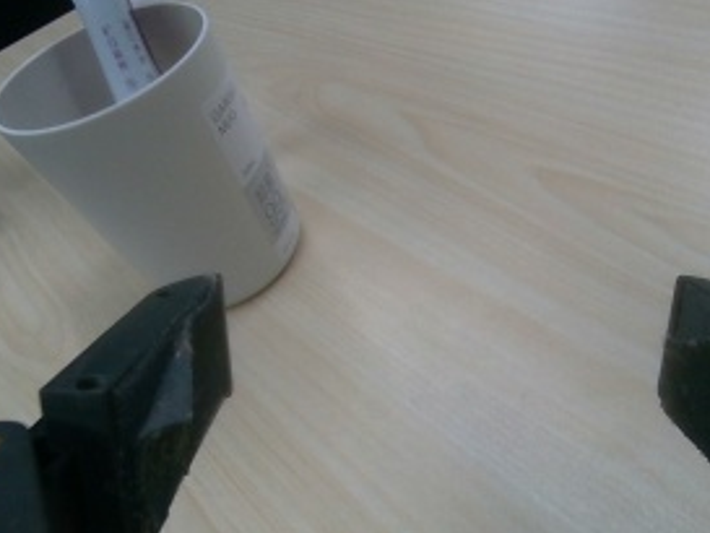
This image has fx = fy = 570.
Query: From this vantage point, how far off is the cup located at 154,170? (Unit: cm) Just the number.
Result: 18.5
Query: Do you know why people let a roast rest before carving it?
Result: Resting a roast helps it keep more of its juices when it's carved.
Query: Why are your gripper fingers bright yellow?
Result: The gripper fingers I can see aren't bright yellow; they're dark, close to black.
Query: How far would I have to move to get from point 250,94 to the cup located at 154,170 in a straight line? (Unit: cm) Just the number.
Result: 18.3
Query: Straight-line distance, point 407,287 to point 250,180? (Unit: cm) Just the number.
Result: 7.1
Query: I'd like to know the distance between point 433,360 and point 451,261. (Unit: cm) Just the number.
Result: 4.5
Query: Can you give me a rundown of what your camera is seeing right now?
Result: I'm looking down at a pale wooden surface with light grain. A light-coloured cup with a label on its side stands at the upper left, with a white printed strip or stick inside it. Two dark gripper fingers show at the left and right edges of my view.
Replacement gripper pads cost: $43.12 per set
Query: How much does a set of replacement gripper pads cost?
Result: A set of replacement gripper pads costs $43.12.
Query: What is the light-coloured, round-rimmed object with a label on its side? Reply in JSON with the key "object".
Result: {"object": "cup"}
